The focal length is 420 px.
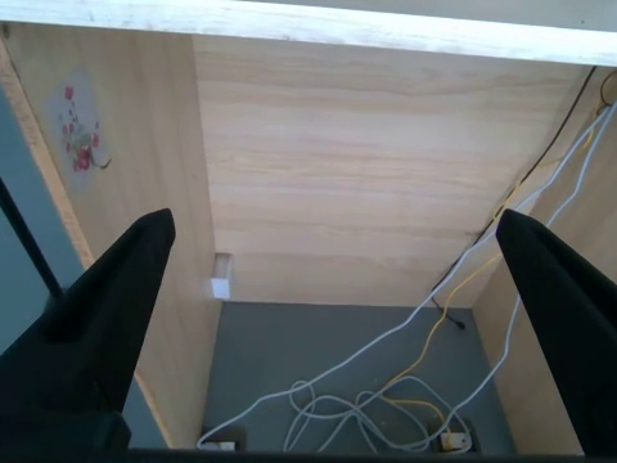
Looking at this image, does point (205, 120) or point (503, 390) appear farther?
point (503, 390)

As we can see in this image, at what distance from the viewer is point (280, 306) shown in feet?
4.150

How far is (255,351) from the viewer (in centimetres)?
117.1

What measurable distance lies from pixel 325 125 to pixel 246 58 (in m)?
0.197

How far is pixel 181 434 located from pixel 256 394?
28.7 cm

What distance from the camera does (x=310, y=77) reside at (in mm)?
801

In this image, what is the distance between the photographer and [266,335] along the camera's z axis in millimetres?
1206

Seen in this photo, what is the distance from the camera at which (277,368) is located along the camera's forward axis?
3.764 ft

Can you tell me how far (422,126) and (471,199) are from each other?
247 millimetres

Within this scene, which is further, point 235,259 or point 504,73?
point 235,259

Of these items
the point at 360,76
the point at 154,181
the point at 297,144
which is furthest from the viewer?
the point at 297,144

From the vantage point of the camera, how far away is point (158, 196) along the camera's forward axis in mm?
590

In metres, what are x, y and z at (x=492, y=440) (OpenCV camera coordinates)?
(0.456, 0.518, 1.082)

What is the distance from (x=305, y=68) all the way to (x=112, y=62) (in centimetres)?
42.2

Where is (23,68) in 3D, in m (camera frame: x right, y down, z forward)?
(-0.186, -0.106, 0.290)

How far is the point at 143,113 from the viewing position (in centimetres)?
51.9

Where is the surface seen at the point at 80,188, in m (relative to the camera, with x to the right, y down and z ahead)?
(-0.192, -0.036, 0.370)

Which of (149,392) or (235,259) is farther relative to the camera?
(235,259)

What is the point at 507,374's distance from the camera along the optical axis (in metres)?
1.123

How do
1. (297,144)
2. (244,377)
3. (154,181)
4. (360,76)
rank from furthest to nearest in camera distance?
1. (244,377)
2. (297,144)
3. (360,76)
4. (154,181)

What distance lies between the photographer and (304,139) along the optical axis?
89.1 centimetres

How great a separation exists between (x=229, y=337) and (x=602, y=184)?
927 millimetres

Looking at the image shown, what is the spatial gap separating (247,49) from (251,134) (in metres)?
0.166
